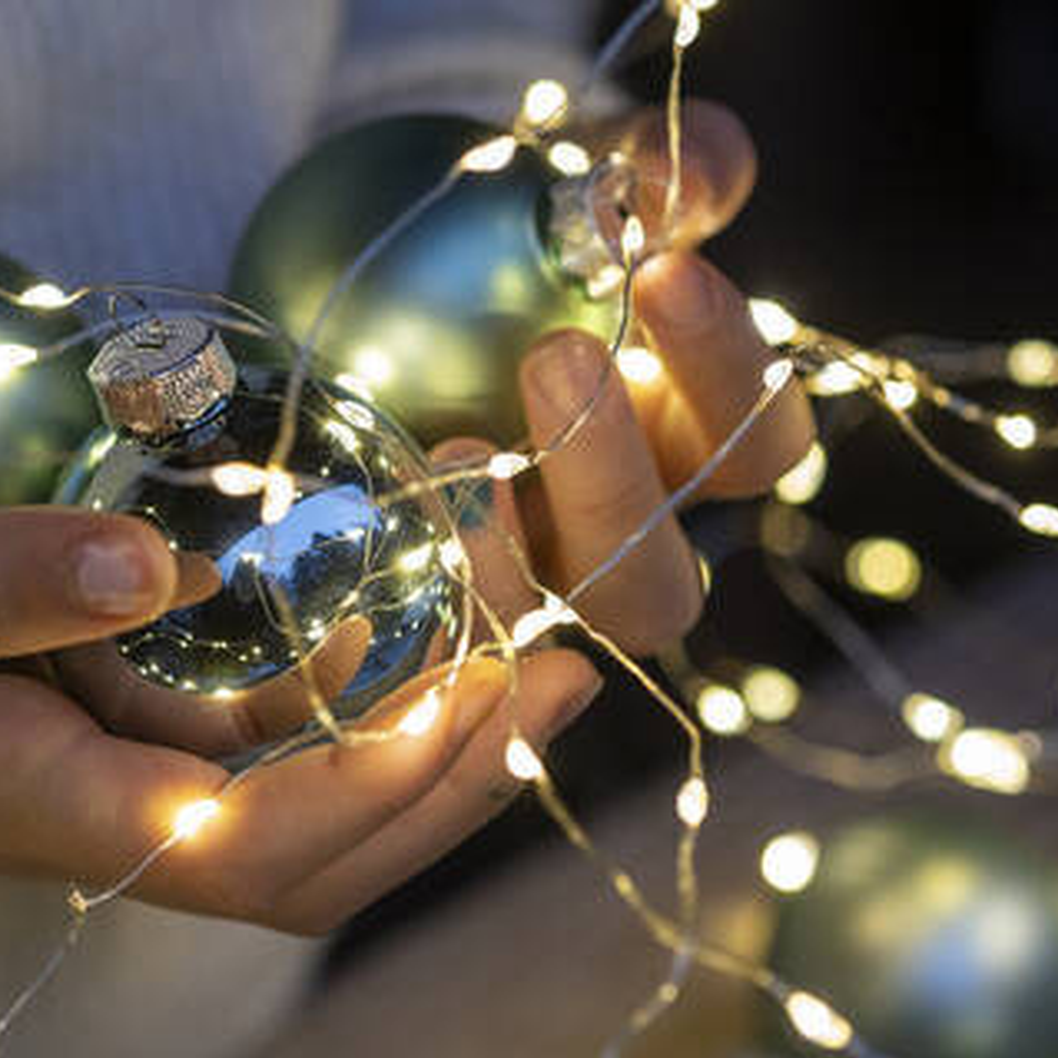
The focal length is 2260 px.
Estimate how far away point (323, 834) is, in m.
0.379
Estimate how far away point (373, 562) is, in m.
0.349
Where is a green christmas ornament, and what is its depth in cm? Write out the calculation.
Pixel: (426, 273)
Opposite edges: (257, 213), (611, 333)
Apparent size = √((611 - 257)² + (333 - 213)²) = 374 px
Actual size ≈ 6.5 cm
Distance from the camera = focal length · actual size / apparent size = 2260 · 6.5 / 374 = 39.3 cm
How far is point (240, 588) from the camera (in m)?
0.344
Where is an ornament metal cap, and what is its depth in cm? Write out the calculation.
Pixel: (164, 376)
Opposite edges: (97, 393), (230, 359)
Apparent size = √((230 - 97)² + (393 - 359)²) = 137 px
Actual size ≈ 2.0 cm
Distance from the camera = focal length · actual size / apparent size = 2260 · 2.0 / 137 = 33.0 cm
